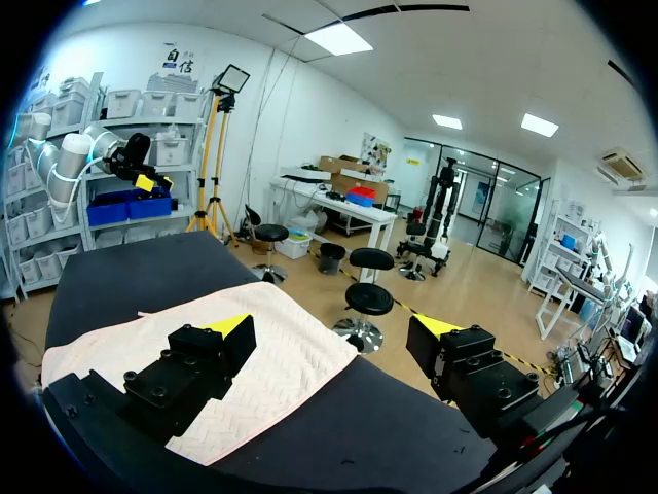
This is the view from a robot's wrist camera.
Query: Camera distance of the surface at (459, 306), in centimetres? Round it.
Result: ~188 centimetres
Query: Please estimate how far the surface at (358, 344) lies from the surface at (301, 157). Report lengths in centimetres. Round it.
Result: ~234 centimetres
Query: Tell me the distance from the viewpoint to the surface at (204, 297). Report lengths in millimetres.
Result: ~456 millimetres
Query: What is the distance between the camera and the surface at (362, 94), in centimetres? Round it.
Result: ~286 centimetres
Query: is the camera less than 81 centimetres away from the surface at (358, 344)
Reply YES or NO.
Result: NO
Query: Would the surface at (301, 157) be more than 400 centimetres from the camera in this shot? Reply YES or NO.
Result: NO
